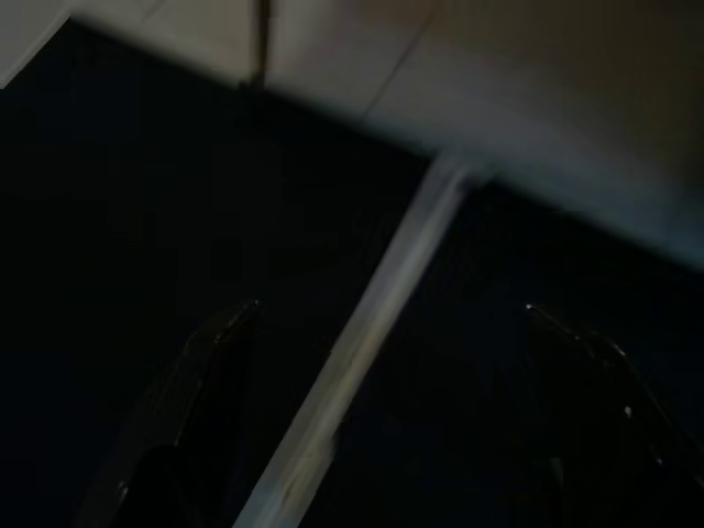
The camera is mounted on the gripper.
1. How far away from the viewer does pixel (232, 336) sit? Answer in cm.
8.6
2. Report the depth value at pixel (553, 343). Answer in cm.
9.2
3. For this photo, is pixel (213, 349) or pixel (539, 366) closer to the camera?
pixel (213, 349)
